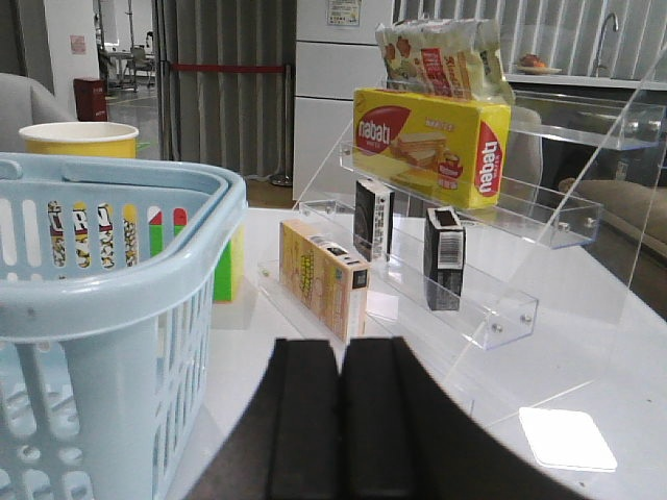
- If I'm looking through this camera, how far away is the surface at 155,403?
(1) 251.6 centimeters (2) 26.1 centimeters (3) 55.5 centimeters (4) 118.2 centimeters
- 2
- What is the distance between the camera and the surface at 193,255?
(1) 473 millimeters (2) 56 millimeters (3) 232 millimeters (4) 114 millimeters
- 3
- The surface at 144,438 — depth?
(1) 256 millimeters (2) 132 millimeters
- 1
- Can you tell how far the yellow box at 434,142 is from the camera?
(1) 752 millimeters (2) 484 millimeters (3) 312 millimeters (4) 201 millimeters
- 2
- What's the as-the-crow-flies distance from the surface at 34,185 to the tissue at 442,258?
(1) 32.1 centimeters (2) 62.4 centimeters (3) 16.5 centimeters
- 1
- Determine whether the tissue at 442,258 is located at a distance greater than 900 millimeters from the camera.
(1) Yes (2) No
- 2
